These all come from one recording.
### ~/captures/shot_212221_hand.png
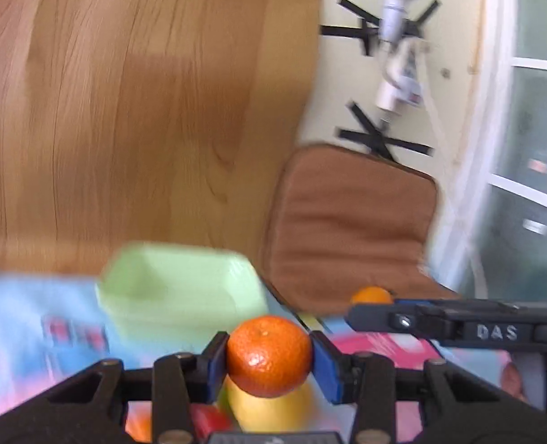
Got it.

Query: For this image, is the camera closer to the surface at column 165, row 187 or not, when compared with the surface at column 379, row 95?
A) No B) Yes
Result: B) Yes
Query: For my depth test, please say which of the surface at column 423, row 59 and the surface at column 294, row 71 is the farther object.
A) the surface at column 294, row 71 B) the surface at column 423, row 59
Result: B) the surface at column 423, row 59
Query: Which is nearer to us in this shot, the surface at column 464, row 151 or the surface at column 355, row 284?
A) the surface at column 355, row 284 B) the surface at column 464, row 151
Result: A) the surface at column 355, row 284
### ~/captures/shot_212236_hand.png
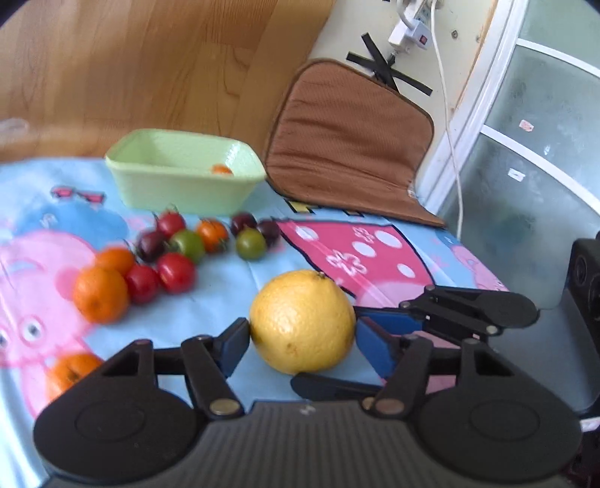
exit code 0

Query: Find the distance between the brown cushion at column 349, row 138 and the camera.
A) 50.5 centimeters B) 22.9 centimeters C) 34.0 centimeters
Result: A) 50.5 centimeters
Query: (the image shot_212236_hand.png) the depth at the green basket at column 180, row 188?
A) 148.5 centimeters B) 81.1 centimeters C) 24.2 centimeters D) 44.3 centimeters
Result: C) 24.2 centimeters
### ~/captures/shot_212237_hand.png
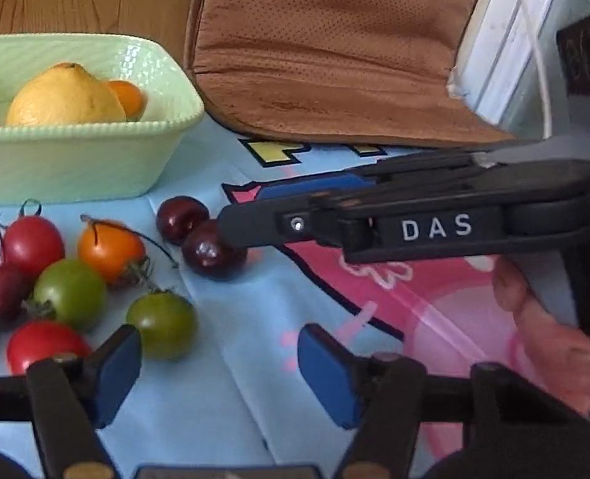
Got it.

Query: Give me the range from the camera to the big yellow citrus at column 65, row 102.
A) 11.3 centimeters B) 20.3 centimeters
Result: B) 20.3 centimeters
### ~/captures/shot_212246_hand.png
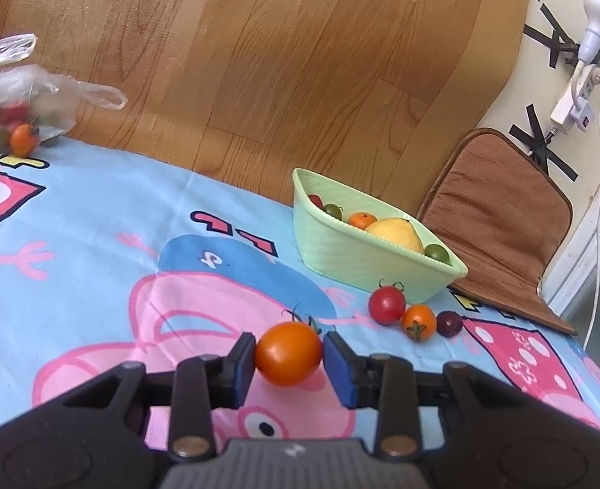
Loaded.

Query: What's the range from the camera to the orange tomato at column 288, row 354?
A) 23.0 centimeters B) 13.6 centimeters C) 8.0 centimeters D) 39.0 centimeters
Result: B) 13.6 centimeters
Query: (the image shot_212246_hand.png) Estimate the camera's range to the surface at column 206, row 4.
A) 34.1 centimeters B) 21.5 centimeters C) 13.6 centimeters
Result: A) 34.1 centimeters
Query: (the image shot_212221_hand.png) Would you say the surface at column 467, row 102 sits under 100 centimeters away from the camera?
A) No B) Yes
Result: B) Yes
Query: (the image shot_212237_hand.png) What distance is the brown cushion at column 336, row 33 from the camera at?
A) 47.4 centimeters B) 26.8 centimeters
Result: A) 47.4 centimeters
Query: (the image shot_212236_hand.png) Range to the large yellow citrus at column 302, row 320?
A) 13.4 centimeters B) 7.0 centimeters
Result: A) 13.4 centimeters
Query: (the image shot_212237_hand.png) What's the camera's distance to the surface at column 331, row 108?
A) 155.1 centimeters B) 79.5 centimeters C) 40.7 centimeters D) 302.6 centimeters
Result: C) 40.7 centimeters
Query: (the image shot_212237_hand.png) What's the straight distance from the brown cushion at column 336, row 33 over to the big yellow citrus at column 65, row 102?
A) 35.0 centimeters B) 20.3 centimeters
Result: A) 35.0 centimeters
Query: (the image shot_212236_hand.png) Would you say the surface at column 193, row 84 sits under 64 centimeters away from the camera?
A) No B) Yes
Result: B) Yes
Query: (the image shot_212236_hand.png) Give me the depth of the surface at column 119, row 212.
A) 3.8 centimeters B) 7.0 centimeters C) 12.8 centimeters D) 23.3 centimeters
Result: D) 23.3 centimeters
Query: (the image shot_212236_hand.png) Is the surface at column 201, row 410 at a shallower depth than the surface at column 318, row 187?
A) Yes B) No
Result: A) Yes
